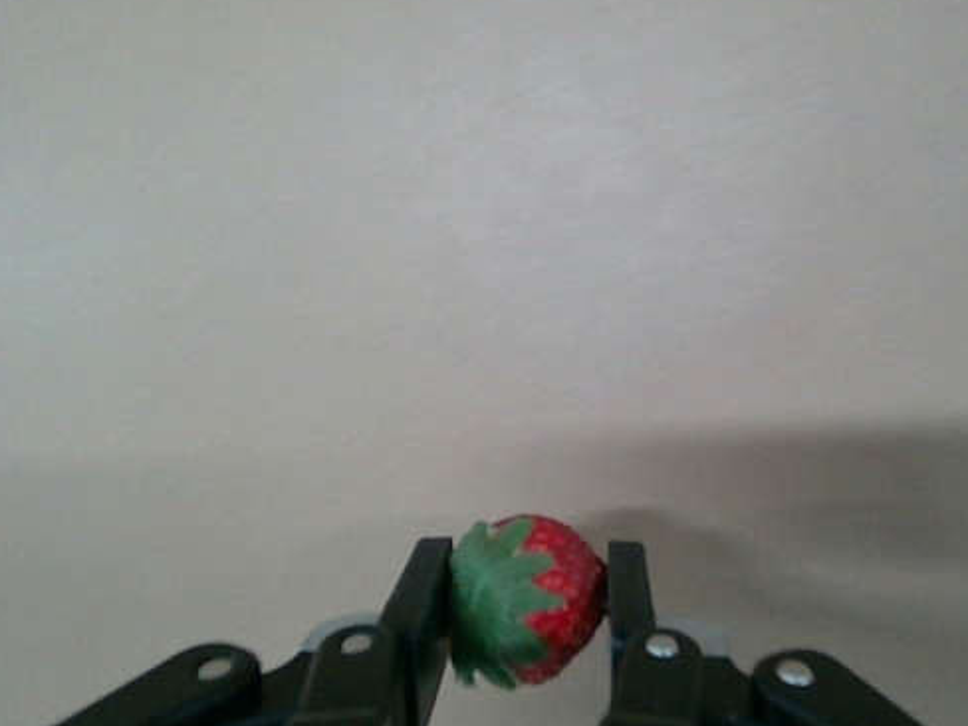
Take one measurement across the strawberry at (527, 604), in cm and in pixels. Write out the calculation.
Actual size ≈ 2.9 cm
Edges: (527, 514), (527, 685)
Size in the image = 685 − 514 = 171 px
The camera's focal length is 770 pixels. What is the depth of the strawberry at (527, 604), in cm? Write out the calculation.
Depth = focal length × actual size ÷ size in the image = 770 × 2.9 ÷ 171 = 13.1 cm
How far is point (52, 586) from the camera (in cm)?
22.1
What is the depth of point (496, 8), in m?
0.196
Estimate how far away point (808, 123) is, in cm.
18.2
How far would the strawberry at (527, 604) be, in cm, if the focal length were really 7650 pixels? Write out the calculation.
Depth = focal length × actual size ÷ size in the image = 7650 × 2.9 ÷ 171 = 129.7 cm
